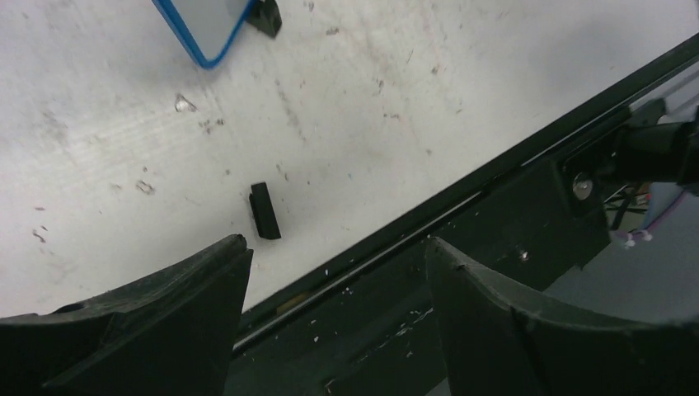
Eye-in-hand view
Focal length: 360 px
<question>Give me the range from the camera to point (47,193). Give it in meters. Use a full sentence.</question>
<answer>The range from the camera to point (47,193) is 0.208 m.</answer>
<question>Give me the range from the camera to point (564,202). Give it in meters. Use a full sentence.</question>
<answer>The range from the camera to point (564,202) is 0.381 m.</answer>
<question>Give me the range from the camera to point (363,273). Give it in meters. Use a full sentence.</question>
<answer>The range from the camera to point (363,273) is 0.295 m.</answer>
<question>Give me the range from the camera to point (149,253). Give it in meters. Use a full sentence.</question>
<answer>The range from the camera to point (149,253) is 0.231 m.</answer>
<question>Give me the range from the camera to point (407,73). Give it in meters. Use a full sentence.</question>
<answer>The range from the camera to point (407,73) is 0.298 m.</answer>
<question>Give me the range from the camera to point (217,178). Give it in meters. Use a full sentence.</question>
<answer>The range from the camera to point (217,178) is 0.244 m.</answer>
<question>From where this photo was taken, how far away is point (620,219)? Give it in meters. Use a full sentence.</question>
<answer>The distance from the camera to point (620,219) is 0.421 m.</answer>
